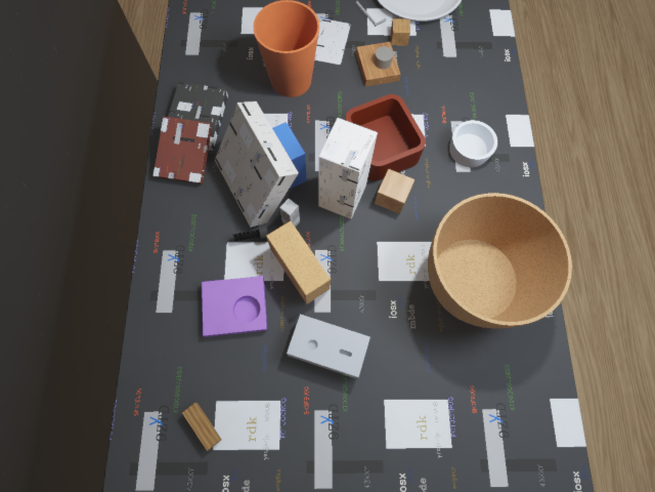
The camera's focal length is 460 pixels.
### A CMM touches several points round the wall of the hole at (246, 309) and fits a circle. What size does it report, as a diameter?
1.4 inches

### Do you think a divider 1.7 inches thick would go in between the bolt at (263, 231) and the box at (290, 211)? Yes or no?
no

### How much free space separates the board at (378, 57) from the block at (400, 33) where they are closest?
0.3 inches

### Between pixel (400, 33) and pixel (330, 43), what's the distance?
4.6 inches

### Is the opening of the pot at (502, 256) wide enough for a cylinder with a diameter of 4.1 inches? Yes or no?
yes

